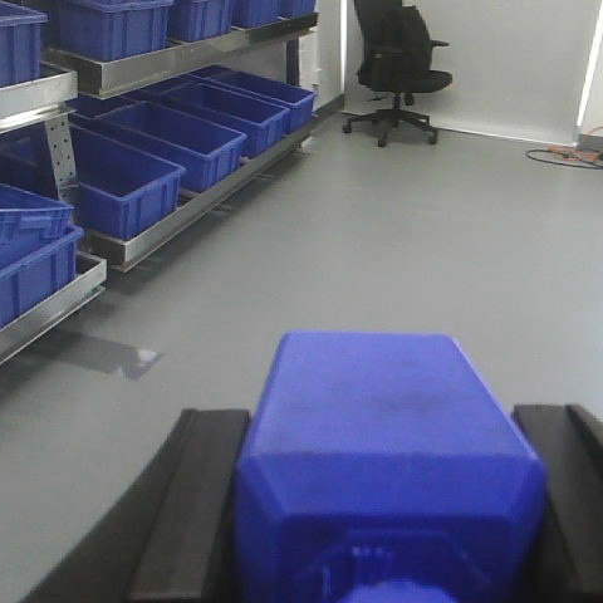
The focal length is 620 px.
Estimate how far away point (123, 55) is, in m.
1.76
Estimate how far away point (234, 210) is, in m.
2.79
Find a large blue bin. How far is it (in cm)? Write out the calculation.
Position in the image: (388, 480)
Opposite edges: (236, 467), (543, 467)
Size in pixels = 543 − 236 = 307 px
Actual size ≈ 4.1 cm
Depth = focal length × actual size / size in pixels = 620 × 4.1 / 307 = 8.3 cm
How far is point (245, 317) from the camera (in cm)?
201.5
